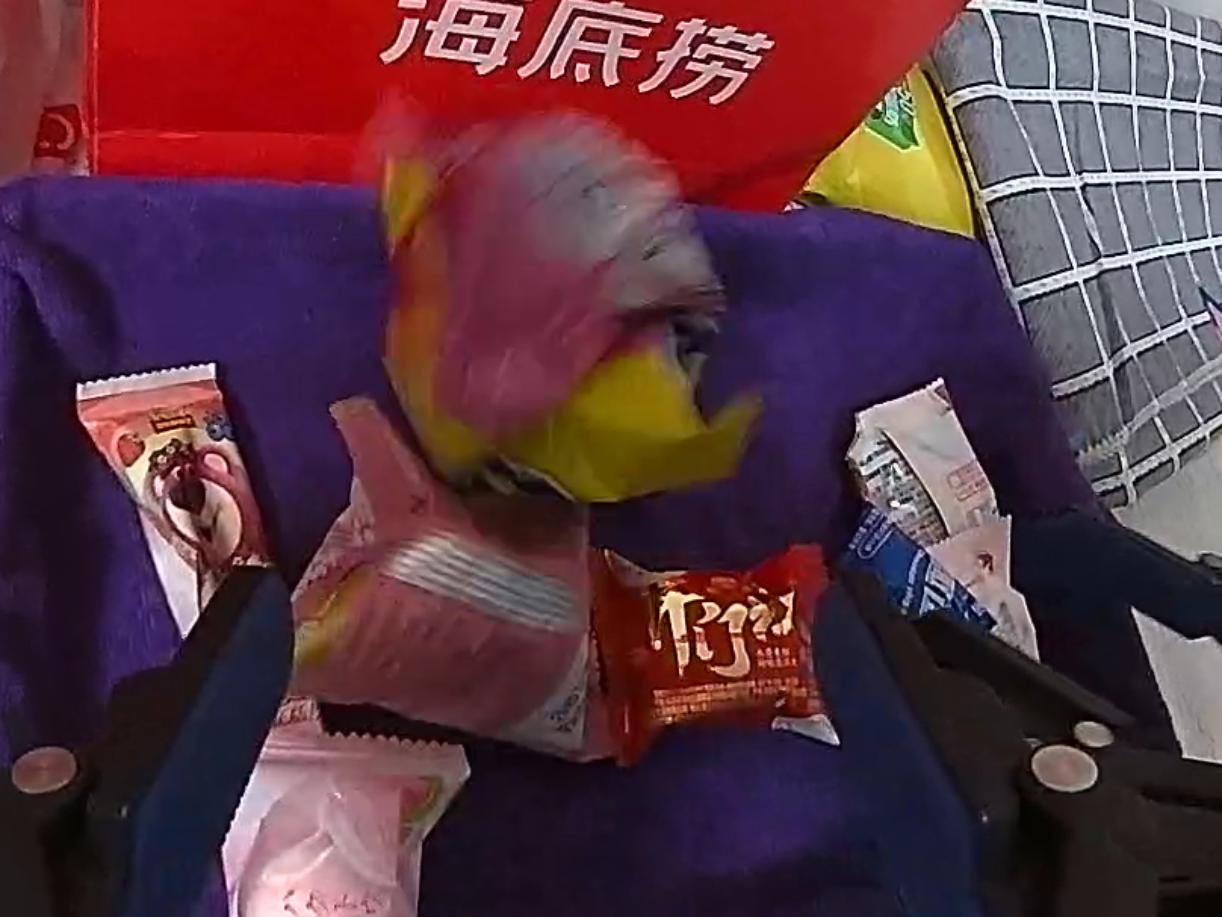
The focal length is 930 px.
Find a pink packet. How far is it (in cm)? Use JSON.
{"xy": [437, 606], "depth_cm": 16.3}
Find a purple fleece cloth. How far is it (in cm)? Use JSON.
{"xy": [614, 907], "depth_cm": 19.2}
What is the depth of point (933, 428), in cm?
29.3
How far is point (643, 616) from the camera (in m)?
0.216
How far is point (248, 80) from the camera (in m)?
0.195
